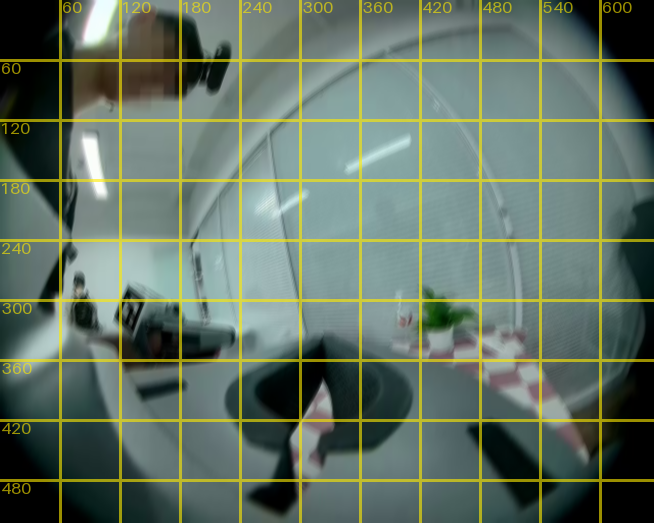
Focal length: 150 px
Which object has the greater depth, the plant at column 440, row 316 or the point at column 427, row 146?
The point at column 427, row 146

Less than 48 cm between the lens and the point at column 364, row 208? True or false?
False

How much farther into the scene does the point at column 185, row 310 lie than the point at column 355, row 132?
172.0 cm

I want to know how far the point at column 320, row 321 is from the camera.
90.4 cm

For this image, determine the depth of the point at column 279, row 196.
105.0 cm

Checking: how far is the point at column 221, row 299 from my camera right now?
175.7 cm

